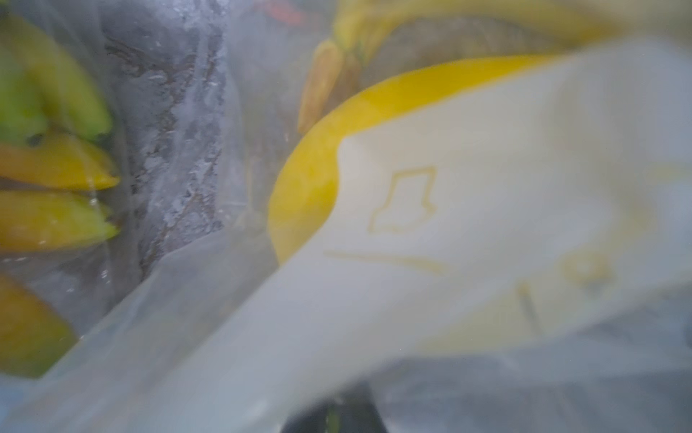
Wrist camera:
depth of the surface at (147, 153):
145 mm
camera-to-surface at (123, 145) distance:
147 mm
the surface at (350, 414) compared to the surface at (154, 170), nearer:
the surface at (350, 414)
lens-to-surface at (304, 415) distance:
64 mm
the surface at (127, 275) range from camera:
140 mm
